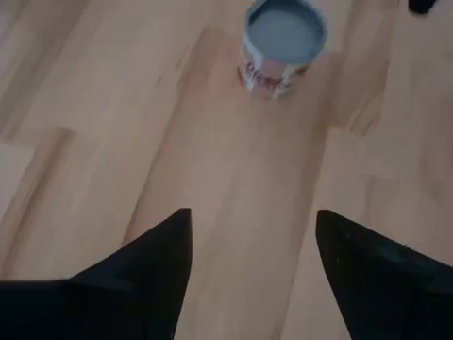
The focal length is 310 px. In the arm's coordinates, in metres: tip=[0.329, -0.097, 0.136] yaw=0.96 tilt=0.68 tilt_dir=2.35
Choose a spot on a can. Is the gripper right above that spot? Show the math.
Can: at (284, 26)
Going straight down, the gripper lands at: (218, 253)
Error right in the image: about 0.044 m
Error up in the image: about 0.171 m
Image right, in the arm's axes = (cos(yaw), sin(yaw)) = (cos(0.96), sin(0.96)) = (0.574, 0.819)
Image up, in the arm's axes = (-sin(yaw), cos(yaw)) = (-0.819, 0.574)
Move = error right * image right + error up * image up = 0.044 * (0.574, 0.819) + 0.171 * (-0.819, 0.574) = (-0.115, 0.134) m
Goal = tip + move = (0.329, -0.097) + (-0.115, 0.134) = (0.214, 0.037) m
Length of the move = sqrt((-0.115)^2 + 0.134^2) = 0.177 m
Lined up (within 0.02 m)? 0.177 >= 0.02, so no
